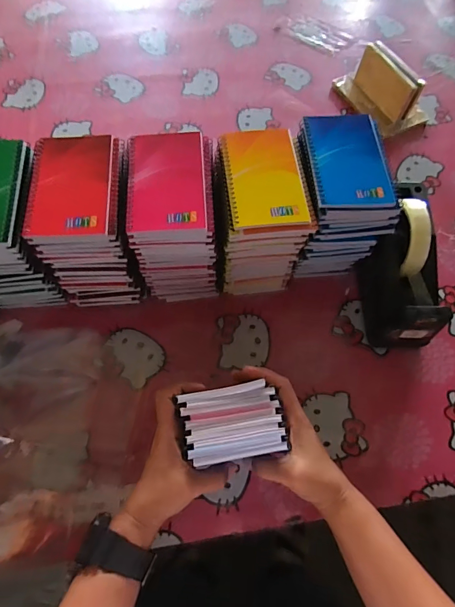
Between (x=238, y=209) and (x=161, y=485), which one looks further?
(x=238, y=209)

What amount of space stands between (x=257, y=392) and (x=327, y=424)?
16.7 cm

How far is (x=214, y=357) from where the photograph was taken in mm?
482

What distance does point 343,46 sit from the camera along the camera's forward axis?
759 millimetres

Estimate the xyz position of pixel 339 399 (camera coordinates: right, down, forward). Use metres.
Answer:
(0.142, 0.121, 0.468)

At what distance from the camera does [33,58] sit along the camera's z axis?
71.2 cm

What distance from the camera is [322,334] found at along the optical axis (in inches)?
19.79

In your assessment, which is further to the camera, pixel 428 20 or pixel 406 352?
pixel 428 20

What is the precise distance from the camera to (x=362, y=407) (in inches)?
18.40

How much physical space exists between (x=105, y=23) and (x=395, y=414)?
0.904 metres

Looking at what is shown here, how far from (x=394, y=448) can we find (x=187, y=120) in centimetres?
60.4

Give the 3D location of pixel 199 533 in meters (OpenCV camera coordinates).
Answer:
(-0.030, 0.252, 0.406)

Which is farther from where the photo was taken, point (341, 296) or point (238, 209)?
point (341, 296)

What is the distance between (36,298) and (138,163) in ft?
0.734

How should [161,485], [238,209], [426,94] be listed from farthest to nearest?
[426,94], [238,209], [161,485]

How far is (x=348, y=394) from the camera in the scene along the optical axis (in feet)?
1.553

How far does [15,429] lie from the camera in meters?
0.440

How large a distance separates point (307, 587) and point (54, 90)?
1.231 meters

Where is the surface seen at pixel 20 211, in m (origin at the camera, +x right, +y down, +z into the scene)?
(-0.210, -0.093, 0.376)

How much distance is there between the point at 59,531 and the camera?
1.307 ft

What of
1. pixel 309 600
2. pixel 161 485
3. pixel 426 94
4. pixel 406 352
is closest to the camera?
pixel 161 485

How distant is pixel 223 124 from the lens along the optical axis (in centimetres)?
65.0

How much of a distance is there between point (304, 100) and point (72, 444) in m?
0.674
